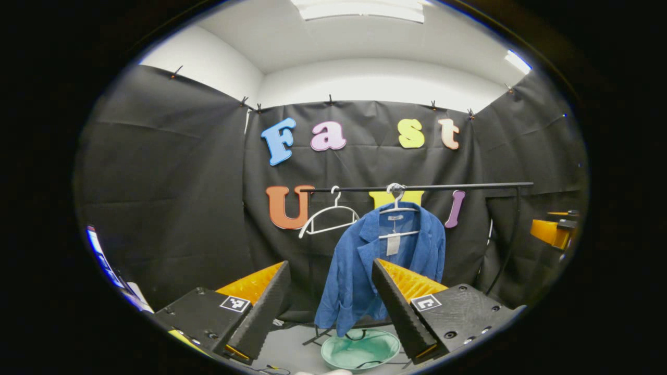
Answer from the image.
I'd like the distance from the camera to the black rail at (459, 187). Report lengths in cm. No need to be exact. 37
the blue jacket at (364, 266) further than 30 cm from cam Yes
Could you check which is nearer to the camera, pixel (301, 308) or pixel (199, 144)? pixel (199, 144)
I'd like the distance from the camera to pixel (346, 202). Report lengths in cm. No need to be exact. 93
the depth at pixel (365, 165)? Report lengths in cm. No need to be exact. 93
